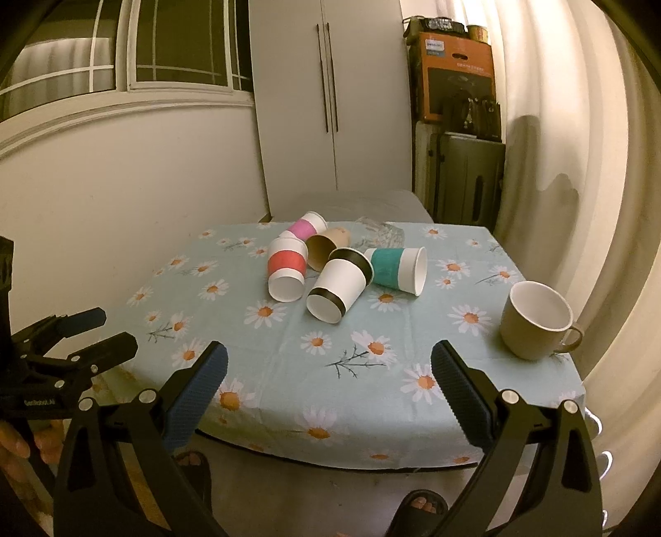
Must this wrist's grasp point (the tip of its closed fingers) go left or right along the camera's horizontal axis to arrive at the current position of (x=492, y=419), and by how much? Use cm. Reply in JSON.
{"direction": "right", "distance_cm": 5.0}

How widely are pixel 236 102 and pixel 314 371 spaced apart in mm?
1547

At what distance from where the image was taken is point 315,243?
0.440 metres

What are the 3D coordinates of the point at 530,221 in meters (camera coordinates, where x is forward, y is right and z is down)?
(0.756, 0.807, -0.213)

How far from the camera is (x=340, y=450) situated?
24.1 centimetres

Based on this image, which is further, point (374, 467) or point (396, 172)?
point (396, 172)

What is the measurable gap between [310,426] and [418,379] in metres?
0.127

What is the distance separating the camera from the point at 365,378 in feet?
0.863

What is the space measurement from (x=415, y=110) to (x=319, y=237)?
4.424 feet

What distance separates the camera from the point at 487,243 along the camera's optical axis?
1.623 feet

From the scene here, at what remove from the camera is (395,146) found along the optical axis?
1.397m

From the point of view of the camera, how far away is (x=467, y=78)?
847 mm

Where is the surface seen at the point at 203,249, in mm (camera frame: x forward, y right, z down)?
(582, -311, -63)

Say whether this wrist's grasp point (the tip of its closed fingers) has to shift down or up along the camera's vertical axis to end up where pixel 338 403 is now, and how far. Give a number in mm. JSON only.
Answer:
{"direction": "down", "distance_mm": 97}

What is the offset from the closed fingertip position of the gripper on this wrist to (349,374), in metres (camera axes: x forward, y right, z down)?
(0.141, 0.023, 0.076)

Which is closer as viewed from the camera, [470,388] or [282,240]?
[470,388]

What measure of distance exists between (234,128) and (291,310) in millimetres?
1357

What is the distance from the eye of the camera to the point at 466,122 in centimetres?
86.6

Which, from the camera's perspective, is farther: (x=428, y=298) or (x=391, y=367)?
(x=428, y=298)

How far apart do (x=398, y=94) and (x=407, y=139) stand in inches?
11.70

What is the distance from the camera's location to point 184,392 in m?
0.071

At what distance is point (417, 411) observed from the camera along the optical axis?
0.719ft

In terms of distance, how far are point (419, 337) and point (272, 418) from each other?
20.4cm

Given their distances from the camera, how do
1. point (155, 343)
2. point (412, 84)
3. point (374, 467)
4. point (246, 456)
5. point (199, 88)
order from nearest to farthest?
1. point (374, 467)
2. point (155, 343)
3. point (246, 456)
4. point (199, 88)
5. point (412, 84)

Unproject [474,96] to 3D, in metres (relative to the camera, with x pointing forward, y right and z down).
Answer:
(0.816, 0.687, -0.832)

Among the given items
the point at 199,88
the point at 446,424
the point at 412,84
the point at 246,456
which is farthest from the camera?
the point at 412,84

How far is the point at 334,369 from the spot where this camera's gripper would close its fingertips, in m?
0.165
